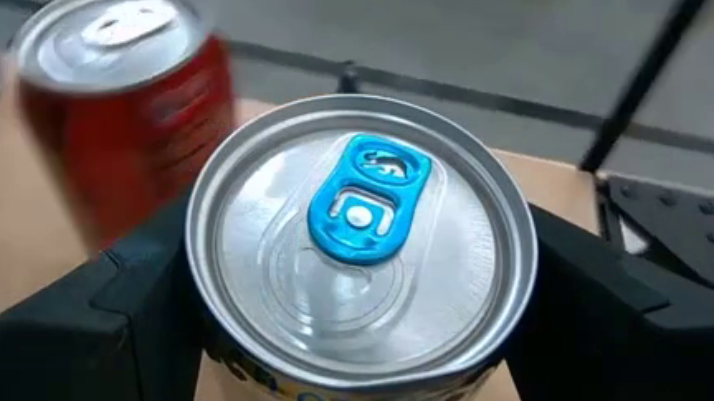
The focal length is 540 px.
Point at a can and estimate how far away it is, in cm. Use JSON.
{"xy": [364, 246], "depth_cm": 7.5}
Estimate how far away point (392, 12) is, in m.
1.98
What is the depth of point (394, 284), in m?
0.07
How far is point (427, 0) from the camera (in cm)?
203.6
